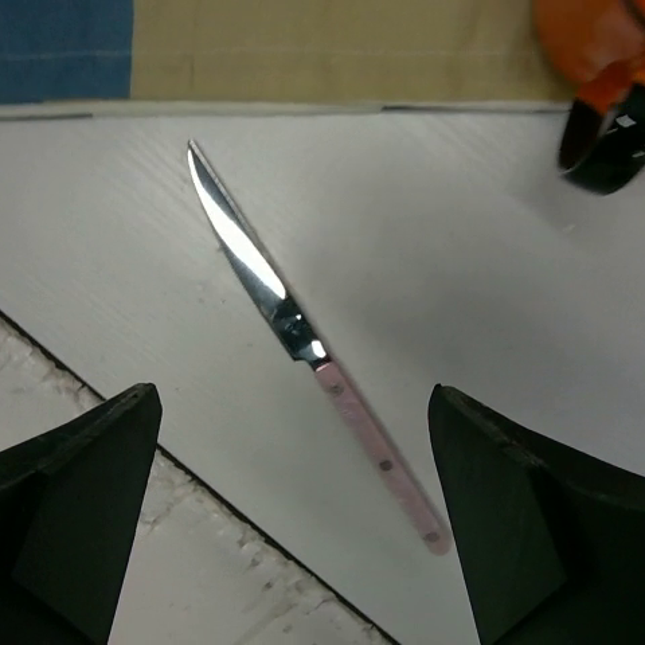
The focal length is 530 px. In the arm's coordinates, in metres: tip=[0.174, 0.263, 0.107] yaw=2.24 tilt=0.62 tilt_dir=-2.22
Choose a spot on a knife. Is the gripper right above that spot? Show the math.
Knife: pixel (296, 329)
Going straight down, the gripper lands at: (333, 308)
Offset right in the image ≈ -0.018 m
Offset up in the image ≈ -0.011 m
Image right, in the arm's axes = (cos(yaw), sin(yaw)) = (cos(2.24), sin(2.24)) = (-0.620, 0.784)
Image up, in the arm's axes = (-sin(yaw), cos(yaw)) = (-0.784, -0.620)
Move = offset right × image right + offset up × image up = -0.018 × (-0.620, 0.784) + (-0.011) × (-0.784, -0.620) = (0.020, -0.007) m
Goal = tip + move = (0.174, 0.263) + (0.020, -0.007) = (0.194, 0.256) m
Distance to move = √(0.020² + (-0.007)²) = 0.021 m
Lined up (within 0.02 m)? 0.021 ≥ 0.02, so no
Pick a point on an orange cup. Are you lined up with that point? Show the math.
Orange cup: pixel (618, 40)
Going straight down, the gripper lands at: (333, 308)
Offset right in the image ≈ 0.086 m
Offset up in the image ≈ 0.095 m
Image right, in the arm's axes = (cos(yaw), sin(yaw)) = (cos(2.24), sin(2.24)) = (-0.620, 0.784)
Image up, in the arm's axes = (-sin(yaw), cos(yaw)) = (-0.784, -0.620)
Move = offset right × image right + offset up × image up = 0.086 × (-0.620, 0.784) + 0.095 × (-0.784, -0.620) = (-0.128, 0.009) m
Goal = tip + move = (0.174, 0.263) + (-0.128, 0.009) = (0.046, 0.272) m
Distance to move = √((-0.128)² + 0.009²) = 0.128 m
Lined up (within 0.02 m)? 0.128 ≥ 0.02, so no
